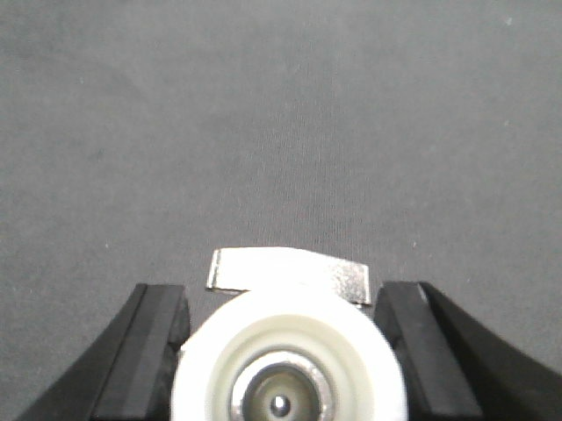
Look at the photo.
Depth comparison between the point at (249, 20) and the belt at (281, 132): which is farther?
point at (249, 20)

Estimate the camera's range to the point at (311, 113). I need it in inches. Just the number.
20.1

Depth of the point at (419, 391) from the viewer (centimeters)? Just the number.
7.9

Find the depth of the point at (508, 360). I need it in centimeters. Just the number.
7.8

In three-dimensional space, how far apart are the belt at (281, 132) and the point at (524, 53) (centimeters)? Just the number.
34.4

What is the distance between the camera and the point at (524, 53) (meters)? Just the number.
0.568

